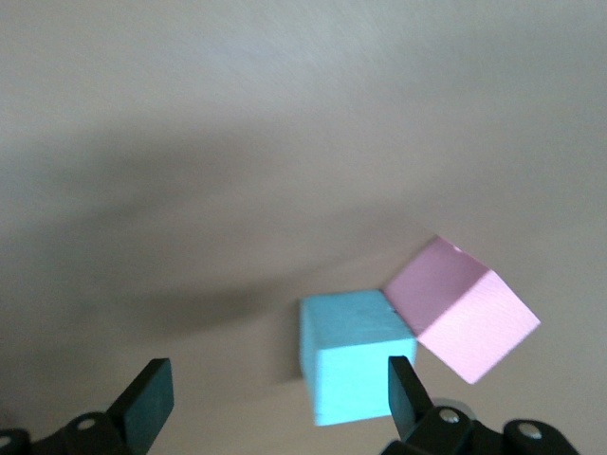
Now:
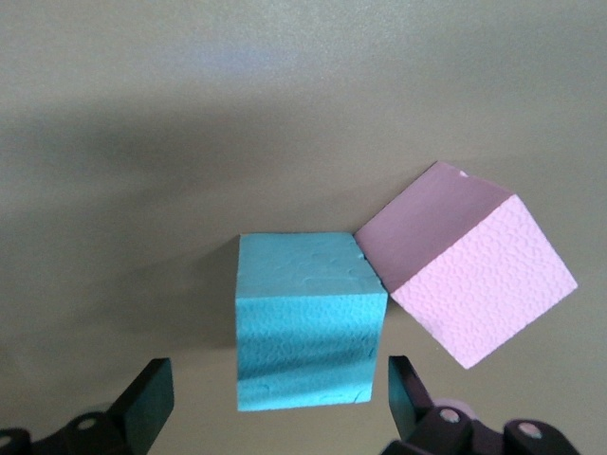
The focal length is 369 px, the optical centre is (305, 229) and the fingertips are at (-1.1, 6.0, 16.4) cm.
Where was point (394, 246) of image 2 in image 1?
[414, 303]
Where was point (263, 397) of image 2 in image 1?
[337, 415]
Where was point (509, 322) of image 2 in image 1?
[497, 350]
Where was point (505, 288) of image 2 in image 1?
[491, 328]
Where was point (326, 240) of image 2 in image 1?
[363, 297]
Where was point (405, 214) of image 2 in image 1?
[418, 277]
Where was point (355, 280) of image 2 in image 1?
[391, 329]
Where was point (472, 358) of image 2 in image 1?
[475, 376]
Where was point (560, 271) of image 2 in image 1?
[526, 313]
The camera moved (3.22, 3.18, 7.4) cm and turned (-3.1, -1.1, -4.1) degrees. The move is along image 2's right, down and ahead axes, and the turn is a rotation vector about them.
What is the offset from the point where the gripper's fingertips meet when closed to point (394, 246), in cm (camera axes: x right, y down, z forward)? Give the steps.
Same point in image 1: (414, 303)
Lens distortion: small
Without the rotation = (414, 303) rotated by (3.1, 1.1, 4.1) degrees = (416, 291)
Parallax in y = 291 - 246 = 45 px
Pixels from centre = 291 - 229 = 62 px
Depth = (focal length * move down - pixels from centre * move ahead) / parallax = (369 * 3.18 - 62 * 7.4) / 45 = (1173.42 - 458.8) / 45 = 714.62 / 45 = 15.9 cm
Right of the camera = (x - centre x) * depth / focal length = (394 - 305) * 15.9 / 369 = 3.8 cm
Down from the camera = (y - centre y) * depth / focal length = (246 - 229) * 15.9 / 369 = 0.7 cm
From the fingertips = (right, down, depth) - fingertips = (3.8, 0.7, 15.9) - (-1.1, 6.0, 16.4) = (4.9, -5.3, -0.5) cm
Is that point where the fingertips would close? no
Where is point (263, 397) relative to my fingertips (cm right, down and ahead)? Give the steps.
Same point in image 1: (337, 415)
Lens distortion: small
Without the rotation = (337, 415) rotated by (3.1, 1.1, 4.1) degrees = (331, 393)
Parallax in x = 331 - 263 = 68 px
Pixels from centre = 331 - 305 = 26 px
Depth = (focal length * move right - pixels from centre * move ahead) / parallax = (369 * 3.22 - 26 * 7.4) / 68 = (1188.18 - 192.4) / 68 = 995.78 / 68 = 14.6 cm
Right of the camera = (x - centre x) * depth / focal length = (263 - 305) * 14.6 / 369 = -1.7 cm
Down from the camera = (y - centre y) * depth / focal length = (397 - 229) * 14.6 / 369 = 6.6 cm
From the fingertips = (right, down, depth) - fingertips = (-1.7, 6.6, 14.6) - (-1.1, 6.0, 16.4) = (-0.6, 0.6, -1.8) cm
Is that point where the fingertips would close? yes
